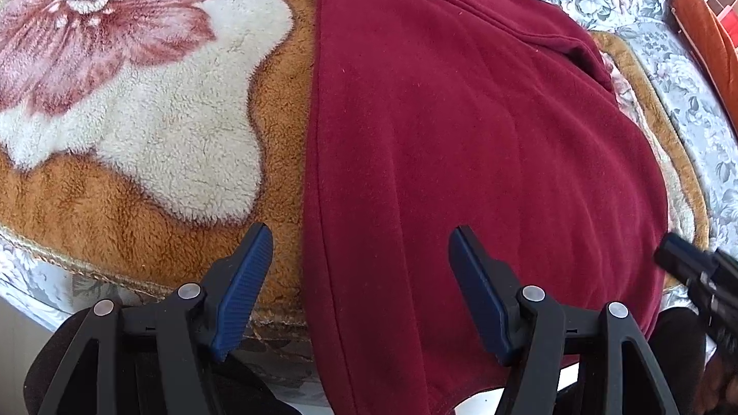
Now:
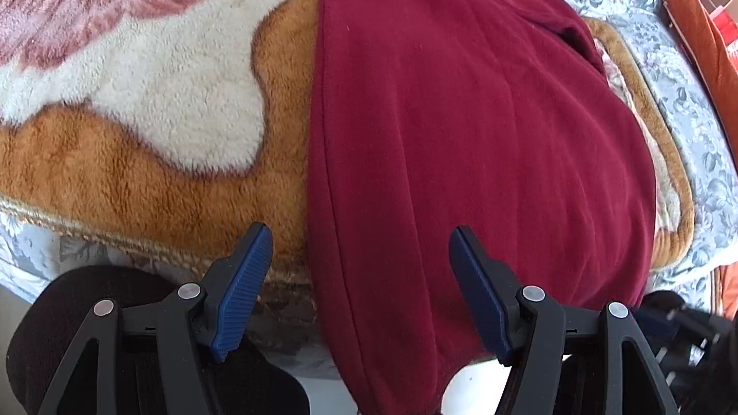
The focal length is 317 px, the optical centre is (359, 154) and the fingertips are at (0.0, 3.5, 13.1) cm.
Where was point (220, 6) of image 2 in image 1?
[217, 51]
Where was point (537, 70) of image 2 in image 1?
[542, 97]
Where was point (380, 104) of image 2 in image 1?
[375, 148]
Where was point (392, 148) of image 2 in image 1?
[386, 193]
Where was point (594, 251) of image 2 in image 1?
[602, 279]
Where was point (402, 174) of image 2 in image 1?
[396, 218]
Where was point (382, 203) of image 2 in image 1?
[375, 249]
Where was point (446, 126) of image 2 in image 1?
[444, 165]
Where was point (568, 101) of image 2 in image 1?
[575, 127]
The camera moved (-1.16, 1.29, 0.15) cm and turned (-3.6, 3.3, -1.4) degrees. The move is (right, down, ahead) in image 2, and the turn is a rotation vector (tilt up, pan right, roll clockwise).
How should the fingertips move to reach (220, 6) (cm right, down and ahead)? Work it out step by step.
Match in image 1: (217, 51)
Lens distortion: too large to triangulate
Depth ≈ 16.2 cm
Right of the camera ≈ -8.3 cm
Down from the camera ≈ -8.9 cm
Offset = (right, down, depth) - fingertips = (-8.3, -8.9, 16.2) - (0.0, 3.5, 13.1) = (-8.3, -12.4, 3.1) cm
If I closed now, would that point be between the fingertips? no
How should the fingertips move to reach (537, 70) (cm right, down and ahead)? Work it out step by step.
Match in image 1: (542, 97)
Lens distortion: too large to triangulate
Depth ≈ 22.6 cm
Right of the camera ≈ 14.8 cm
Down from the camera ≈ -7.0 cm
Offset = (right, down, depth) - fingertips = (14.8, -7.0, 22.6) - (0.0, 3.5, 13.1) = (14.8, -10.5, 9.5) cm
If I closed now, would that point be between the fingertips? no
